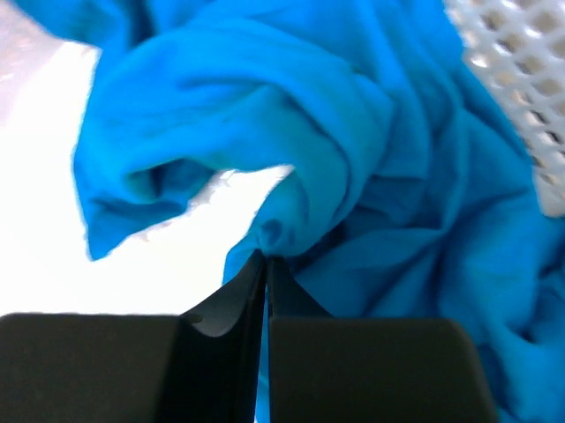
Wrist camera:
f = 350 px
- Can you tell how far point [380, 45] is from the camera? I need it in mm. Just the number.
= 146
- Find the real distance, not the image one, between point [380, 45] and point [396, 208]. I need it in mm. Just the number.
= 71
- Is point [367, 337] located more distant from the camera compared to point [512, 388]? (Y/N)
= N
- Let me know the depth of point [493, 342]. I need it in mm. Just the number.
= 139
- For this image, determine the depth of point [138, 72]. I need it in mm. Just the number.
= 149
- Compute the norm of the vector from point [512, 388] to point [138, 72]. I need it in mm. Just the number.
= 205
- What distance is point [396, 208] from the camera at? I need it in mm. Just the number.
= 157
